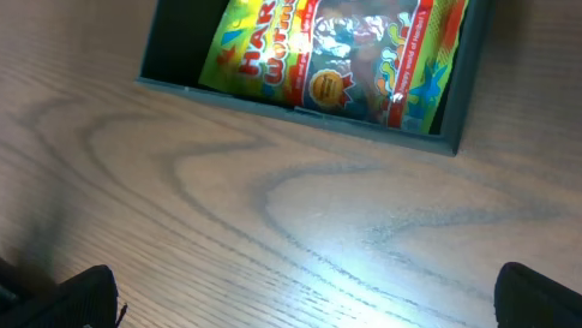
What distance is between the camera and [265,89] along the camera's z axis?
0.29 meters

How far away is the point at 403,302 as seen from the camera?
0.831ft

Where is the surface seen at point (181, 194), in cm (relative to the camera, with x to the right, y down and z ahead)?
(-9.3, 2.5, 33.5)

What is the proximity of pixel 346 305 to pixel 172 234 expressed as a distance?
15.9cm

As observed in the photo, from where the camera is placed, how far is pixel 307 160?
0.943ft

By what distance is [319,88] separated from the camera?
0.875 feet

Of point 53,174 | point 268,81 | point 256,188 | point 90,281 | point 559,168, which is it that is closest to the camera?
point 90,281

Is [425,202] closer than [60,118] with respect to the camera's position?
Yes

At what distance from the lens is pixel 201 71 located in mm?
303

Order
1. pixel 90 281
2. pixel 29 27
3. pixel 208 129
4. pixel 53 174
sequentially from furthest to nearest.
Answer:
1. pixel 29 27
2. pixel 53 174
3. pixel 208 129
4. pixel 90 281

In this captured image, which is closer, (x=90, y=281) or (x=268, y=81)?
(x=90, y=281)

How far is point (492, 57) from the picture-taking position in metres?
0.24

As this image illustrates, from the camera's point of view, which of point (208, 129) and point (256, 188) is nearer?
point (256, 188)

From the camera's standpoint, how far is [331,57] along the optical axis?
0.26m

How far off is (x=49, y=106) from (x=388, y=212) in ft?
1.22

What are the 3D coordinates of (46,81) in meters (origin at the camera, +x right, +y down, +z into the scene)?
(-0.265, -0.090, 0.423)

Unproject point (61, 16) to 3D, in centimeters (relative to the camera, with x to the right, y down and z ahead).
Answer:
(-24.8, -16.0, 41.9)

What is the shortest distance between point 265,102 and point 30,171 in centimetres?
29.9

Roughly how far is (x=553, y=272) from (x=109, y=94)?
1.268 ft

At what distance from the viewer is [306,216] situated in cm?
28.6

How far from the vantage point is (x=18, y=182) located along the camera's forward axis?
0.43 meters

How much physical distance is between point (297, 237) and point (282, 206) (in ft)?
0.08

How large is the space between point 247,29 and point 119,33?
0.16 meters
